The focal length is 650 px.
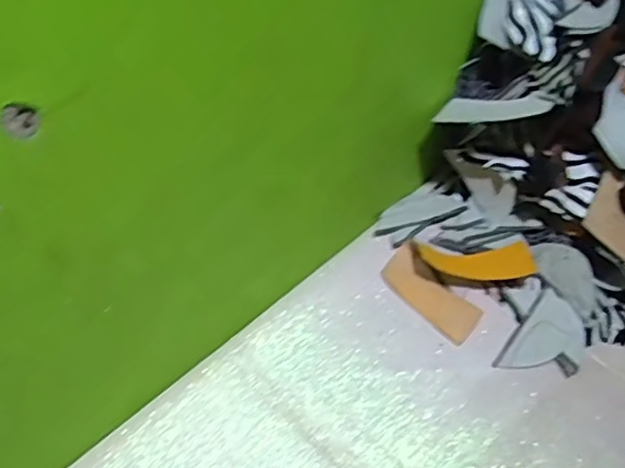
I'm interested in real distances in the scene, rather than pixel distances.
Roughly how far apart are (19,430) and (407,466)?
32.0 centimetres

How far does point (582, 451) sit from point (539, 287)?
0.594ft

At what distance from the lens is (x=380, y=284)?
704 millimetres

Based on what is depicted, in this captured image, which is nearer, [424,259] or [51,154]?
[51,154]

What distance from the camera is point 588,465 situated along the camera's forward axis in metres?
0.57

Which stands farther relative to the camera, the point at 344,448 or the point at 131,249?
the point at 344,448

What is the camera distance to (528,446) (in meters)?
0.58

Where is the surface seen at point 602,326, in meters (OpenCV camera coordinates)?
(0.310, 0.099, 0.657)

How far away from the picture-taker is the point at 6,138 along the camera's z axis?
0.38m

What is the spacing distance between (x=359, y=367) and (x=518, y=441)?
16.8cm

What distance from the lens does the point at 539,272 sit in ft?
2.27

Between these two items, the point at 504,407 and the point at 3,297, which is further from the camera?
the point at 504,407

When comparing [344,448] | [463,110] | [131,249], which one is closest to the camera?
[131,249]

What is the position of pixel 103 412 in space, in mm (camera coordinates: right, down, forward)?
(-175, 152, 577)

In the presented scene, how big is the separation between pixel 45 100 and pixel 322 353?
0.38 m

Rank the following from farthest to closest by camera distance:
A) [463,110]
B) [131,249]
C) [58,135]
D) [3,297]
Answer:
[463,110] > [131,249] > [3,297] > [58,135]

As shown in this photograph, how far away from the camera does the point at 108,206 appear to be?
45.5 cm

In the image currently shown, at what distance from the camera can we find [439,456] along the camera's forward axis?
58.7 cm

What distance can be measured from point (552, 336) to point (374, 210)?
253mm

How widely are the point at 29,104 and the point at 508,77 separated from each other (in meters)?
0.50

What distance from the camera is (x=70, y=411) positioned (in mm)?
552

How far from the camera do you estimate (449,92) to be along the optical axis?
713mm

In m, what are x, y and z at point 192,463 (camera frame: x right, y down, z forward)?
(-0.104, 0.204, 0.595)
